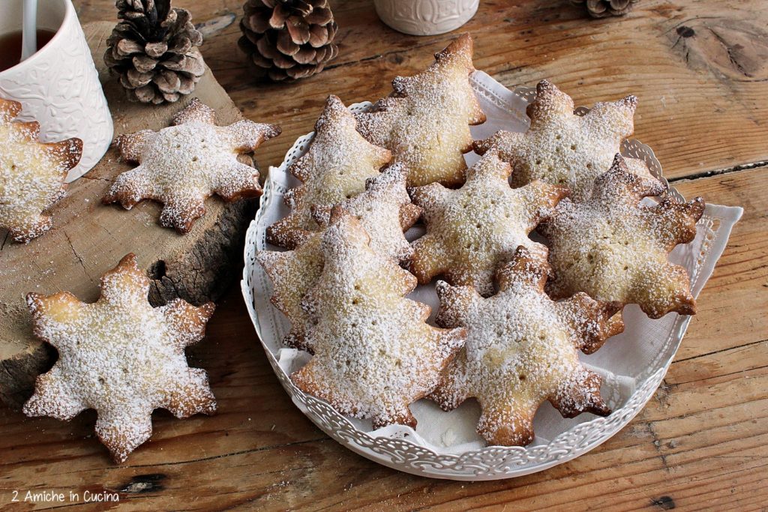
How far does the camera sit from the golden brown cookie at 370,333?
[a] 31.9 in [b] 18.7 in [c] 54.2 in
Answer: [b]
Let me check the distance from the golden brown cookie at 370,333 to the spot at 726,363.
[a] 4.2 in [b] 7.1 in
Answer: [b]
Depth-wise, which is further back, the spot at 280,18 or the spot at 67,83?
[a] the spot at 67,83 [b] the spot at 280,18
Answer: [b]
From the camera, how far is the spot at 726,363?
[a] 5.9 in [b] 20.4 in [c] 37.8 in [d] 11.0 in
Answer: [b]
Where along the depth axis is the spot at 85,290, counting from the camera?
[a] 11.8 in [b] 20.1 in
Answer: [b]
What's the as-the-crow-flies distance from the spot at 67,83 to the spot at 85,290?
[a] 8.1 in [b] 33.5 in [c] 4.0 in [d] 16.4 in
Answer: [c]
